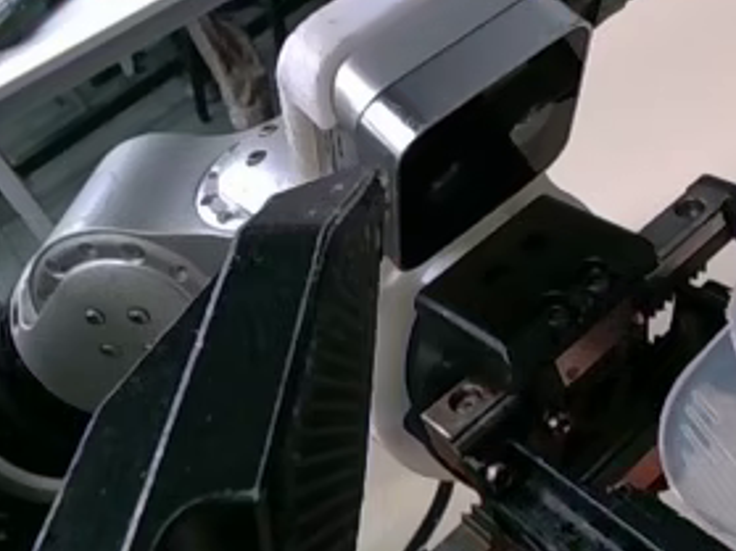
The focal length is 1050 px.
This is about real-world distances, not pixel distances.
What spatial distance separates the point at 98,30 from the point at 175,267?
1.038 m

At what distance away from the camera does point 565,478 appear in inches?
6.24

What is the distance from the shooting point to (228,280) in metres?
0.076

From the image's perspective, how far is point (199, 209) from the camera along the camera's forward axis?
25.1 centimetres

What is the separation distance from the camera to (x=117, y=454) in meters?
0.067

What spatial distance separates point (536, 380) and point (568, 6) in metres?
0.063

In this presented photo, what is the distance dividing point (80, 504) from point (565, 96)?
0.123 metres

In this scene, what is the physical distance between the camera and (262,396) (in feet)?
0.222

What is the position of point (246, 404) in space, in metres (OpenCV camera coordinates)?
(-0.007, 0.008, 0.068)

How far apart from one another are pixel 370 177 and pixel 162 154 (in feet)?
0.591

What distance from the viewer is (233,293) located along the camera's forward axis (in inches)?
2.95

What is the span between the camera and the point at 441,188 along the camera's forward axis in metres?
0.164

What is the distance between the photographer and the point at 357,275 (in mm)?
85

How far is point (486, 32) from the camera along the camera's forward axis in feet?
0.504

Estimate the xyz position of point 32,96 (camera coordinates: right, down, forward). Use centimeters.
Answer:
(-38.2, -20.8, 121.7)

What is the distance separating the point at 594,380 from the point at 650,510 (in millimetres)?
33

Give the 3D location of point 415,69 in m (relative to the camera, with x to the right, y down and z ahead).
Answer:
(0.007, -0.031, 0.152)

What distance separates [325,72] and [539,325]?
0.054 m
